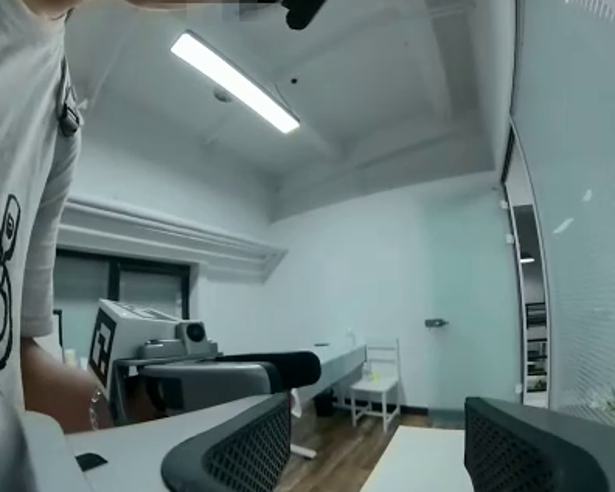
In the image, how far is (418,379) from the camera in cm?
181.6

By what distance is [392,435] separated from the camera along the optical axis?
1.56 m

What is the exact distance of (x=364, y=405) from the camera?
2.14 metres

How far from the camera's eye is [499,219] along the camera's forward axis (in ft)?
5.36

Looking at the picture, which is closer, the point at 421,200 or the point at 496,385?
the point at 496,385

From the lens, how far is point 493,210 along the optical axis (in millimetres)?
1687

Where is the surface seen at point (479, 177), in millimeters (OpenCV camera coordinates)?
(1591, -729, 1843)

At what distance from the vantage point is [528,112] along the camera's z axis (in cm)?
76.5

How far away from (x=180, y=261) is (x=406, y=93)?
10.264ft

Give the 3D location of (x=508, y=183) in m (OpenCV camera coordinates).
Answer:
(1.745, -0.644, 1.598)

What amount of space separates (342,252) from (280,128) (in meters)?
1.42

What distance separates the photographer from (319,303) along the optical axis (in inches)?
106.96

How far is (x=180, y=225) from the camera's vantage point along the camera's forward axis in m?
2.29

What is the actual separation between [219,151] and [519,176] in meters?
3.39

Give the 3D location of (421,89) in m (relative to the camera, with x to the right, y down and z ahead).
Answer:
(1.106, -1.750, 2.130)

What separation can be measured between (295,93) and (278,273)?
2.17 meters

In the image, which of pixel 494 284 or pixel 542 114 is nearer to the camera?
pixel 542 114

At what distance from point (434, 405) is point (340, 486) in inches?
46.87

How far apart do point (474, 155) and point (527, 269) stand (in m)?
4.38

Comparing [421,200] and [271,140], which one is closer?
[421,200]

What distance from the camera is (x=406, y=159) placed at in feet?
7.91

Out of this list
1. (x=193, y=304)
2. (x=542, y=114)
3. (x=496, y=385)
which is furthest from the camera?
(x=193, y=304)

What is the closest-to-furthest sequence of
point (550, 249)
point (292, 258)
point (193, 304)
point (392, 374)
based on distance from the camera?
point (550, 249) → point (392, 374) → point (193, 304) → point (292, 258)
